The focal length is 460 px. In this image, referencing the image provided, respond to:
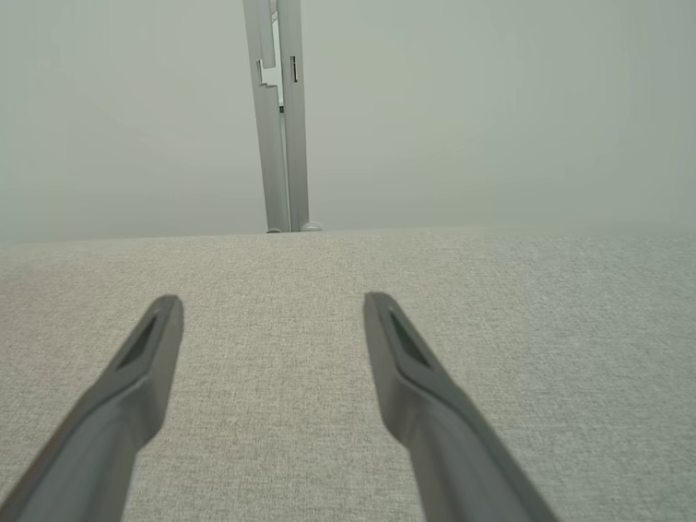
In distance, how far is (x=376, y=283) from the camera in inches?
13.89

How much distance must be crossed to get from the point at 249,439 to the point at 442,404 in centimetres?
17.0

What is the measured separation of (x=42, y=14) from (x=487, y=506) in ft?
2.190

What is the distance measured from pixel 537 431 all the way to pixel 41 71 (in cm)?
65.1

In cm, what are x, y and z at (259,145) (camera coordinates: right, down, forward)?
(-11.2, -14.8, 57.1)

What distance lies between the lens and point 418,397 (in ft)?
0.278

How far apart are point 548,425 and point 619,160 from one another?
44.4cm

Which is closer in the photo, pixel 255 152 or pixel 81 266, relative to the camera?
pixel 81 266

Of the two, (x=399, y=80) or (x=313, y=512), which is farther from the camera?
(x=399, y=80)

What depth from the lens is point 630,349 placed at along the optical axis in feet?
0.984

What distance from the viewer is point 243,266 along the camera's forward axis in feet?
1.234

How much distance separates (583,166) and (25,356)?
1.992ft

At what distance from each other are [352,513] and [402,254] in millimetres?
231

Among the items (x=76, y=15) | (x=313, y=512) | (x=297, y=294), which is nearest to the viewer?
(x=313, y=512)

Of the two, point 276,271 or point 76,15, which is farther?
point 76,15

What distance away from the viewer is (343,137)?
57.0 centimetres

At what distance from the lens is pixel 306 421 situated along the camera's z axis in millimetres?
235

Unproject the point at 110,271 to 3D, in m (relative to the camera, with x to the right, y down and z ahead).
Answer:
(-0.207, 0.009, 0.367)

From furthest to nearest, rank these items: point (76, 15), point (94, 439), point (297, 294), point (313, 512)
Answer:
point (76, 15) > point (297, 294) > point (313, 512) > point (94, 439)

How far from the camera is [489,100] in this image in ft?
1.818

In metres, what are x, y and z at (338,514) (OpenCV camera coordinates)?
(-0.004, 0.110, 0.196)

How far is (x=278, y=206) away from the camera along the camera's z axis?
0.607 meters

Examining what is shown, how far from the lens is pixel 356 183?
59.7 centimetres
